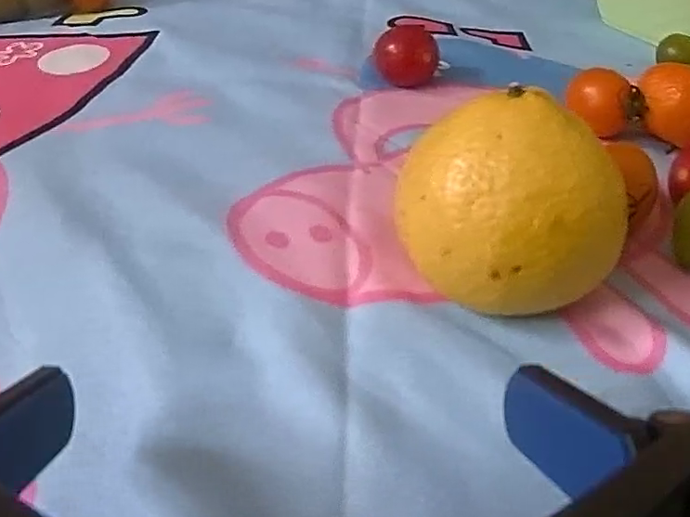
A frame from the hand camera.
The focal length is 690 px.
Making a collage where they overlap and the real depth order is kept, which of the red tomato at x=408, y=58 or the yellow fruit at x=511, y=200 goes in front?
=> the yellow fruit
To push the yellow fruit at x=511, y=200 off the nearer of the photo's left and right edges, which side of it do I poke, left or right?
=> left
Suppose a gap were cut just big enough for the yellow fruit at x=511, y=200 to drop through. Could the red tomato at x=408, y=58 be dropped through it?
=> yes
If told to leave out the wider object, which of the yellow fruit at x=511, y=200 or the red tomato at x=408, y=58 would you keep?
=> the red tomato
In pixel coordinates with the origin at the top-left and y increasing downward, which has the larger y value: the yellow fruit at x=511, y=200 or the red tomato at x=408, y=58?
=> the yellow fruit
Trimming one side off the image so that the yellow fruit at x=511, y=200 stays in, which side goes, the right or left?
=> left
